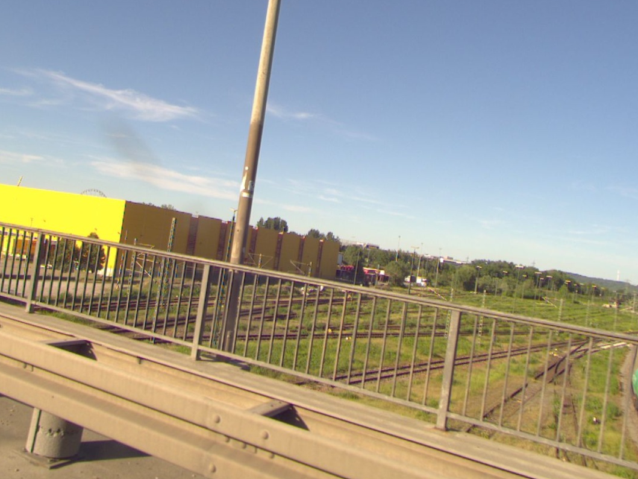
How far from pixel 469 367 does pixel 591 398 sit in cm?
1267

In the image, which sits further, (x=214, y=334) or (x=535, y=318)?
(x=214, y=334)

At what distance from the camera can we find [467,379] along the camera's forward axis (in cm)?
6050

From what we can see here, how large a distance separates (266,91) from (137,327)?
56224mm

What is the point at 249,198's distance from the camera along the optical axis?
620 centimetres

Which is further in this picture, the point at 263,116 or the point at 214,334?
the point at 214,334

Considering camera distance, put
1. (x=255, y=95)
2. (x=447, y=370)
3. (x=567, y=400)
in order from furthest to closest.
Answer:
(x=447, y=370), (x=567, y=400), (x=255, y=95)

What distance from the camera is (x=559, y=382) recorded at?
68.7m

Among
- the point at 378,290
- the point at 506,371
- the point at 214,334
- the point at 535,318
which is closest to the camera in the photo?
the point at 535,318

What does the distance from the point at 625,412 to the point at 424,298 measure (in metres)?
60.4

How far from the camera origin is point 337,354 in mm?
60041

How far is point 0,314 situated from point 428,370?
42.3 metres

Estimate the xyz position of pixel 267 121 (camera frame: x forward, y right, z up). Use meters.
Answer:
(6.33, -0.56, 1.22)

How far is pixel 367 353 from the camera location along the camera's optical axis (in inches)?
2523

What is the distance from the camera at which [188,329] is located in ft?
201

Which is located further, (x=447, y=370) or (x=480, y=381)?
(x=447, y=370)

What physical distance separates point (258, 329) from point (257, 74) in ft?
218

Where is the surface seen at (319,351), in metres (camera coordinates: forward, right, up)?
(58.78, -0.09, -10.49)

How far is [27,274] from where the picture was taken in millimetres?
7032

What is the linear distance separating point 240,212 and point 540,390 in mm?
60434

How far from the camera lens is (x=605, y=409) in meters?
55.5

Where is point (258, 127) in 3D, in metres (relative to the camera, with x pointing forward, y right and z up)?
(6.19, -0.64, 1.13)

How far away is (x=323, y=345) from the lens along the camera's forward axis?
207 ft
